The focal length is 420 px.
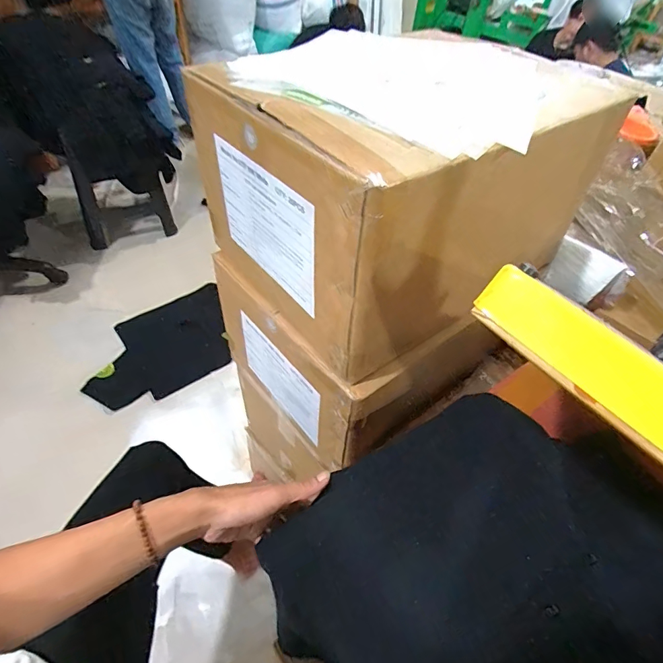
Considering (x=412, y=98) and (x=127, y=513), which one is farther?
(x=412, y=98)

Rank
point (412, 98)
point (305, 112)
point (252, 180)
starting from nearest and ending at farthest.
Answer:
point (305, 112) → point (252, 180) → point (412, 98)

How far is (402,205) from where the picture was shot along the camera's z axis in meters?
0.35

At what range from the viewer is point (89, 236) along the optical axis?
177.5cm

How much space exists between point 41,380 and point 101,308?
323 mm

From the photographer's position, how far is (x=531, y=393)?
1.773 feet

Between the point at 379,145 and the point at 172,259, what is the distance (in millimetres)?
1494

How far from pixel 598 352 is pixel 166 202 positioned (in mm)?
1896

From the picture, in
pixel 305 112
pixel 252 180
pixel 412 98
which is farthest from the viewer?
pixel 412 98

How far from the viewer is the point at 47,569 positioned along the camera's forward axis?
1.186 ft

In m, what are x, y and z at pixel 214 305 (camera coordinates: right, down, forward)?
(-0.417, -0.091, 1.506)

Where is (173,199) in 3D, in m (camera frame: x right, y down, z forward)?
(-0.701, -0.588, 1.879)

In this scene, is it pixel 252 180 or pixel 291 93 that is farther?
pixel 252 180

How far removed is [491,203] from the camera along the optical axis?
442mm

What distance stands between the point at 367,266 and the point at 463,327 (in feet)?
0.87

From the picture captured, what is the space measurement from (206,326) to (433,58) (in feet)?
3.70

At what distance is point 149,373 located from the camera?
1.44 meters

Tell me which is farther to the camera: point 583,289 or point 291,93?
point 583,289

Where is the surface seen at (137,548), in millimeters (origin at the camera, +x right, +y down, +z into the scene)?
(-179, 200, 395)

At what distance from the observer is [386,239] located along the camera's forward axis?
36.2 centimetres

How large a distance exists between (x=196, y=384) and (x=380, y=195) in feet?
3.94

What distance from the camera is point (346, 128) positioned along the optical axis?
1.269 ft

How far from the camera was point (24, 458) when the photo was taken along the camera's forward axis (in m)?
1.45
